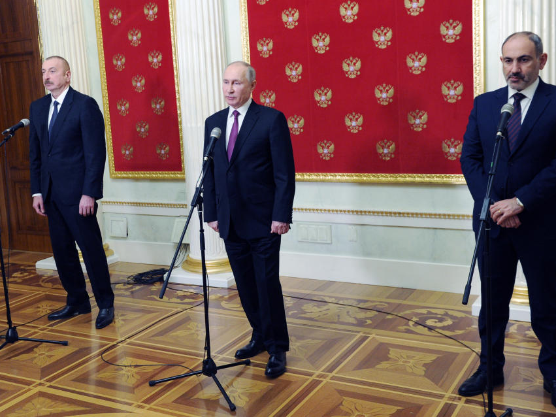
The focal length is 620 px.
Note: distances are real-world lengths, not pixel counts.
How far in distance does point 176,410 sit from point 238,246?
2.79 feet

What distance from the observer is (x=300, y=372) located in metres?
3.17

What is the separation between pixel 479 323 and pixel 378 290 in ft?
5.75

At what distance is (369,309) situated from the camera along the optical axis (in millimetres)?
4120

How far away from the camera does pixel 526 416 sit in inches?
101

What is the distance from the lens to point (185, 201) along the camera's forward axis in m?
5.53

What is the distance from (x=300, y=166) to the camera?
488 centimetres

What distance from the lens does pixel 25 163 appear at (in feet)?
20.4

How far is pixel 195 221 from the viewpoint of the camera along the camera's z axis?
5.01m

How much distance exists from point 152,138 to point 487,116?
356 centimetres

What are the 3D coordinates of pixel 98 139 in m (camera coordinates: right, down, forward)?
(-1.12, -0.43, 3.91)

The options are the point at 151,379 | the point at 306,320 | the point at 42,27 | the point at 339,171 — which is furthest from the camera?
the point at 42,27

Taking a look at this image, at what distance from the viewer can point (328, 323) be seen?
153 inches

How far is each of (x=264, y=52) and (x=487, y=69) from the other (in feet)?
5.56

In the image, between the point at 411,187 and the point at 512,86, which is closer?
the point at 512,86

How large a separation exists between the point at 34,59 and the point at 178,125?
5.78ft

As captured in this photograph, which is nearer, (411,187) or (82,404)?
(82,404)

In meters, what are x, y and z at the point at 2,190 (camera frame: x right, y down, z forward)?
(-2.86, -0.19, 6.52)

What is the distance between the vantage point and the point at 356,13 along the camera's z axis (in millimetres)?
4418

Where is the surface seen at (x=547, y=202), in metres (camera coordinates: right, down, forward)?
(1.11, -0.03, 2.57)

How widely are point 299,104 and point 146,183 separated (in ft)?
5.81

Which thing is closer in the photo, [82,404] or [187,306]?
[82,404]

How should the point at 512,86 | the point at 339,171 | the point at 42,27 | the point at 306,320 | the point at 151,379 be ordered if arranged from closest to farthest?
the point at 512,86 < the point at 151,379 < the point at 306,320 < the point at 339,171 < the point at 42,27
